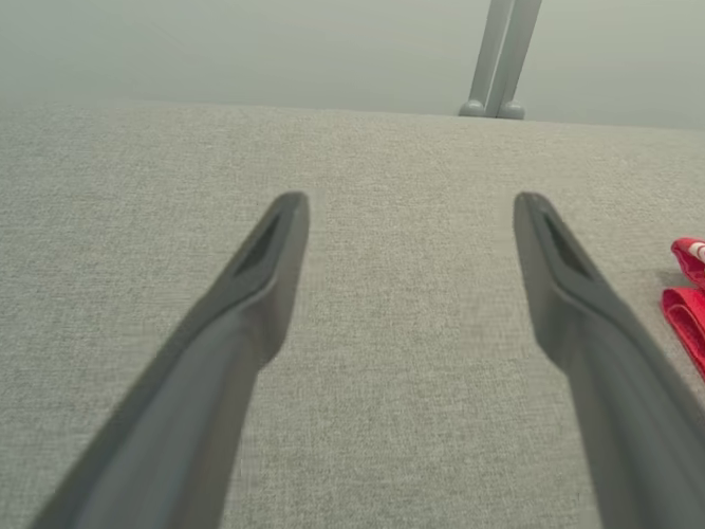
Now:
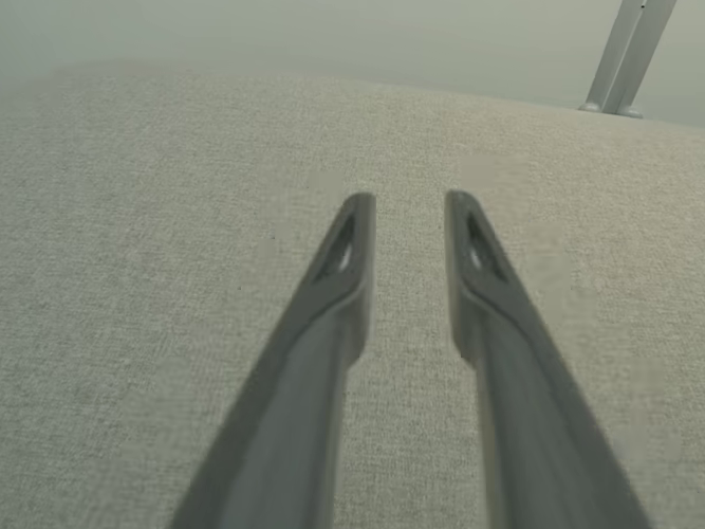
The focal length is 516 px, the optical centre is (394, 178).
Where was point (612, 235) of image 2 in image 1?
[459, 267]
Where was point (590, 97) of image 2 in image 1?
[472, 95]
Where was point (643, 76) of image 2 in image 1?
[521, 70]
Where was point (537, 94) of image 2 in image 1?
[419, 96]
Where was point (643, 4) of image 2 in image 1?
out of view
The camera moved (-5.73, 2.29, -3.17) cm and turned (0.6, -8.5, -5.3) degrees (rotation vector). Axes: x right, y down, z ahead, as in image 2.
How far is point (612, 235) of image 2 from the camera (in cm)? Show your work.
Same point in image 1: (459, 267)
Lens distortion: small
Without the rotation = (459, 267) rotated by (-0.6, 8.5, 5.3) degrees = (530, 285)
Parallax in x = 530 − 612 = -82 px
Pixels from centre = 530 − 394 = 136 px
Depth = (focal length × move right − pixels from centre × move ahead) ÷ parallax = (516 × (-5.73) − 136 × (-3.17)) ÷ (-82) = (-2956.68 − (-431.12)) ÷ (-82) = -2525.56 ÷ (-82) = 30.8 cm
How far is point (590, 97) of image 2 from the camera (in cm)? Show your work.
Same point in image 1: (472, 95)
Lens distortion: small
Without the rotation = (472, 95) rotated by (-0.6, 8.5, 5.3) degrees = (560, 109)
Parallax in x = 560 − 590 = -30 px
Pixels from centre = 560 − 394 = 166 px
Depth = (focal length × move right − pixels from centre × move ahead) ÷ parallax = (516 × (-5.73) − 166 × (-3.17)) ÷ (-30) = (-2956.68 − (-526.22)) ÷ (-30) = -2430.46 ÷ (-30) = 81.0 cm
